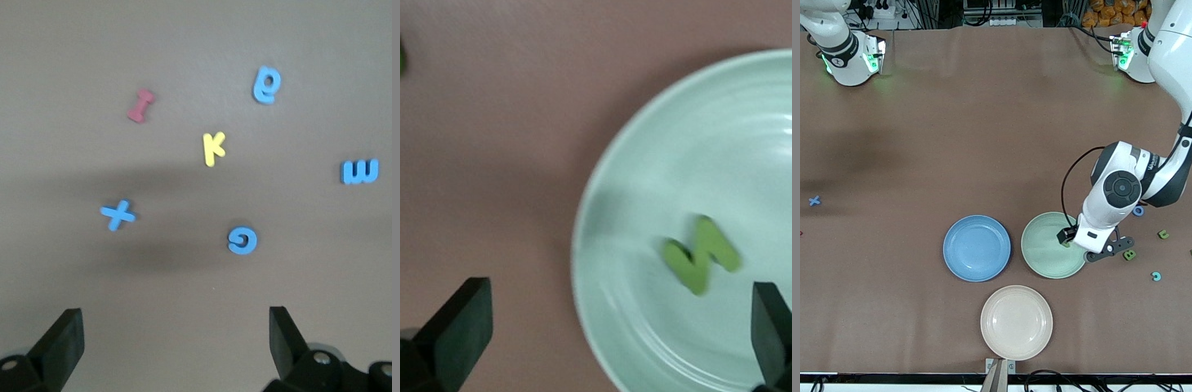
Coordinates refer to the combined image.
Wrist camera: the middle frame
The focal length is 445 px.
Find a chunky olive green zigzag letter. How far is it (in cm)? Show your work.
Location: (703, 254)
Endpoints: (675, 274), (725, 236)
Apparent size = √((725 − 675)² + (274 − 236)²) = 63 px
True size ≈ 3.1 cm
Distance from the camera = focal length × true size / apparent size = 445 × 3.1 / 63 = 21.9 cm
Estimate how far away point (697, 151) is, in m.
0.215
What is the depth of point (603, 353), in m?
0.206
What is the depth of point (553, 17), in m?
0.213
